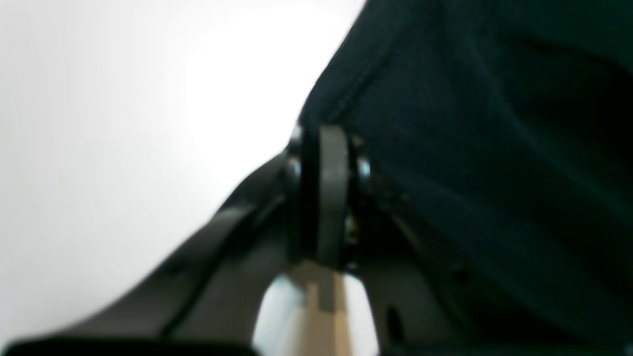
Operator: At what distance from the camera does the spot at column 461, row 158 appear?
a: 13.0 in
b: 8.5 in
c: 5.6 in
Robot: c
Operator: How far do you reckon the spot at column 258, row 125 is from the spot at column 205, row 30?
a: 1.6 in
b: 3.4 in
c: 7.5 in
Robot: a
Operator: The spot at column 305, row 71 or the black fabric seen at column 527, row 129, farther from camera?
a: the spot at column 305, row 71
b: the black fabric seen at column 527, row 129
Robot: b
